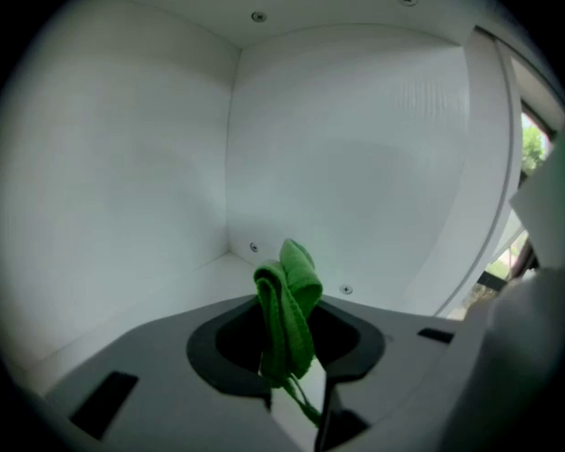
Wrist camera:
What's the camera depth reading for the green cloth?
about 6.9cm
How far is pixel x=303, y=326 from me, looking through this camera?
about 6.6cm
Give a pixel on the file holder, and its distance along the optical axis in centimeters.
file holder not found
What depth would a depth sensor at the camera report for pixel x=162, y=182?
about 11.1cm
